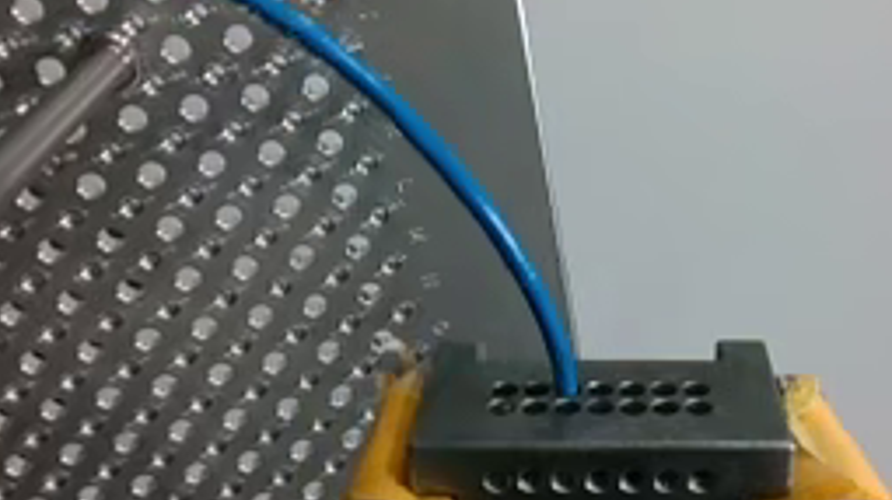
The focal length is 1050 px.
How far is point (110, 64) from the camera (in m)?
0.322
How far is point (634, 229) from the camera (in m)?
1.037
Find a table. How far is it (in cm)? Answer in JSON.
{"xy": [187, 393], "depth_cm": 39.3}
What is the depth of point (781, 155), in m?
1.046
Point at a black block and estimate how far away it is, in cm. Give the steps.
Position in the image: (603, 428)
Opposite edges: (414, 430), (788, 430)
Apparent size = 788 − 414 = 374 px
Physical size ≈ 4.1 cm
Distance = focal length × physical size ÷ apparent size = 1050 × 4.1 ÷ 374 = 11.5 cm
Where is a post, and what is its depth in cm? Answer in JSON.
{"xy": [26, 155], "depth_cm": 24.2}
